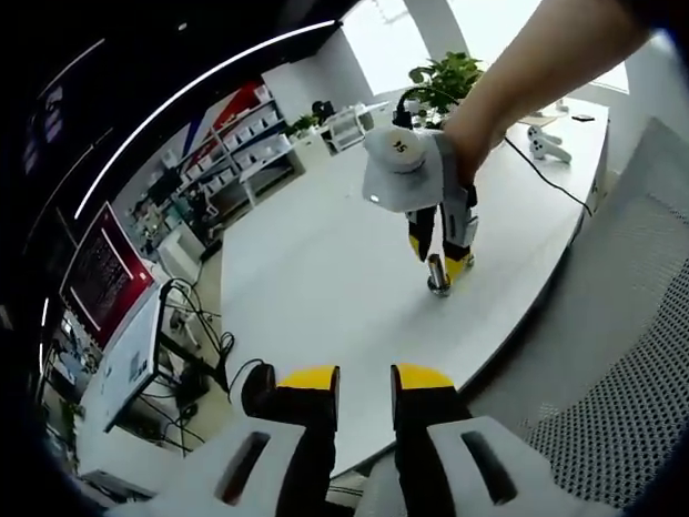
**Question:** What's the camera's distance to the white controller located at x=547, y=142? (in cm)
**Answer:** That's 39.5 cm.

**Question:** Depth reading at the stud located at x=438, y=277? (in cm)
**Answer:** I'd say 29.8 cm.

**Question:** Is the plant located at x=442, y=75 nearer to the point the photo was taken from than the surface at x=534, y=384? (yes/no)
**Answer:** no

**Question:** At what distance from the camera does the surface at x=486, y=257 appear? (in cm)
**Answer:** Roughly 32.5 cm from the viewpoint.

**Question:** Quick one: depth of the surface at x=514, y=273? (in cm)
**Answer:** Roughly 28.0 cm.

